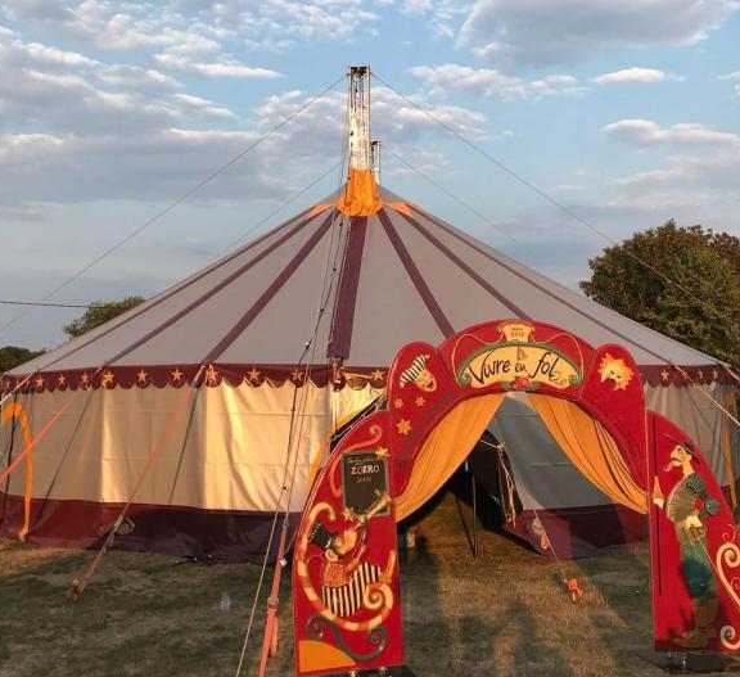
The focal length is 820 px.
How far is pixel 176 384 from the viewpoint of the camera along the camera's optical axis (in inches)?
360

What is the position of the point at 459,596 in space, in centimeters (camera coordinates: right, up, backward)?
(82, -237, -750)

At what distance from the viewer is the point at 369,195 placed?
475 inches

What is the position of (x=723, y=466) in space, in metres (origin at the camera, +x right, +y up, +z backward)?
(4.69, -1.70, -10.85)

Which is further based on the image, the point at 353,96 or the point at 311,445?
the point at 353,96

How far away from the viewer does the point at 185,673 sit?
5.68 meters

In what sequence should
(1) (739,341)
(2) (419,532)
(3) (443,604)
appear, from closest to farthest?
(3) (443,604) < (2) (419,532) < (1) (739,341)

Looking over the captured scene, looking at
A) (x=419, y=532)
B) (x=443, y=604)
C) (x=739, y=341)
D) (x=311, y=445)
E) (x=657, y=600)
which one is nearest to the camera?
(x=657, y=600)

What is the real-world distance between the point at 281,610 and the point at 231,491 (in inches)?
78.9

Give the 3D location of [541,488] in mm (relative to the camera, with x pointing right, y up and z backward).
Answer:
(1880, -1648, -8980)

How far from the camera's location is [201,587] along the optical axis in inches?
310

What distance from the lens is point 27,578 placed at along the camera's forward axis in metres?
8.37

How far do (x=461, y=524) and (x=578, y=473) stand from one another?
2198 mm

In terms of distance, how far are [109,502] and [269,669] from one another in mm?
4359

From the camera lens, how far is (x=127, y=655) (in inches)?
240

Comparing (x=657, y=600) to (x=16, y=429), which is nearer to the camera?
(x=657, y=600)

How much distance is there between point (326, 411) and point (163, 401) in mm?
1935

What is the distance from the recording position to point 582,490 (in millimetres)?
9092

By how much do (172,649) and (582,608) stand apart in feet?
11.4

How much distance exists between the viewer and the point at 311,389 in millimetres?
8815

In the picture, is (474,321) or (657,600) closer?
(657,600)

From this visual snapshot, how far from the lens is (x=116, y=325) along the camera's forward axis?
11.7 meters

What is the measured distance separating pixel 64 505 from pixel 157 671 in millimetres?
4549
